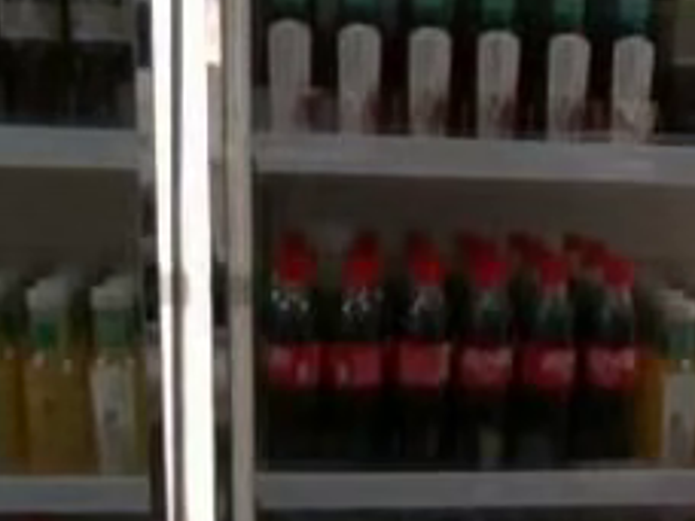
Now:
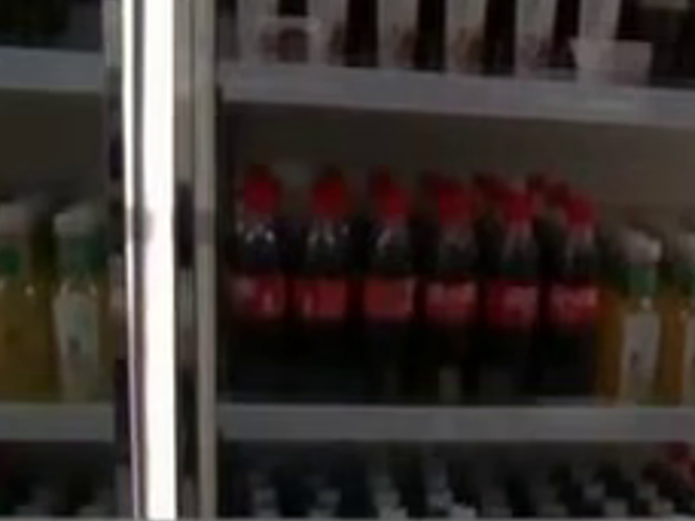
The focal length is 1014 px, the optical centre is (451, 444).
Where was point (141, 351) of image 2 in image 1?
[178, 419]
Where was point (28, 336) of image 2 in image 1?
[66, 408]
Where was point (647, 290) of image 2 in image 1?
[687, 350]
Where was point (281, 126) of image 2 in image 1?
[315, 195]
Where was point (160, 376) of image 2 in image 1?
[197, 444]
